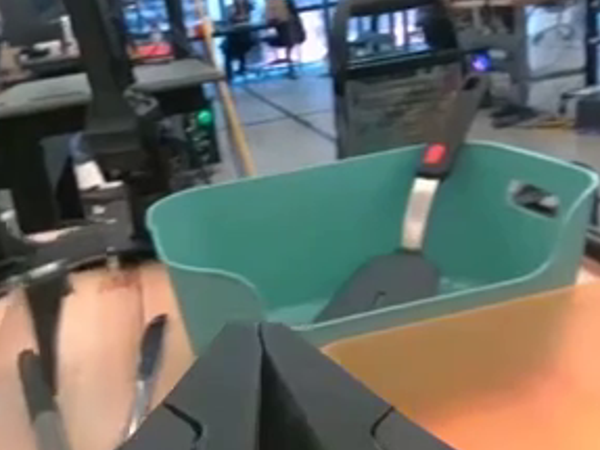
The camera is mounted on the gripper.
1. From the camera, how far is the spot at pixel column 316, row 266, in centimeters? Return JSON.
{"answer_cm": 57.0}
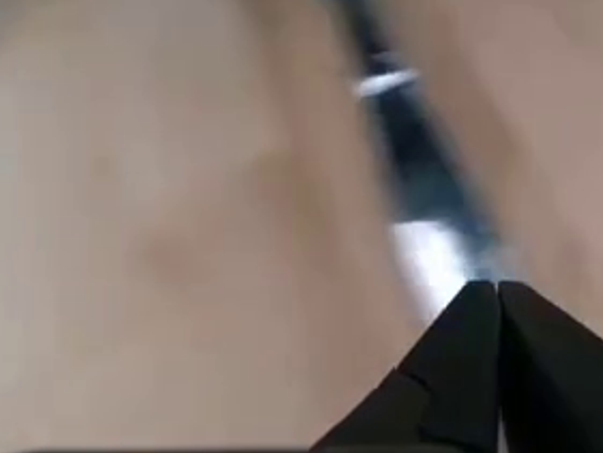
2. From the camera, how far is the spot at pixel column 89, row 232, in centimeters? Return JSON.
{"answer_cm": 18.7}
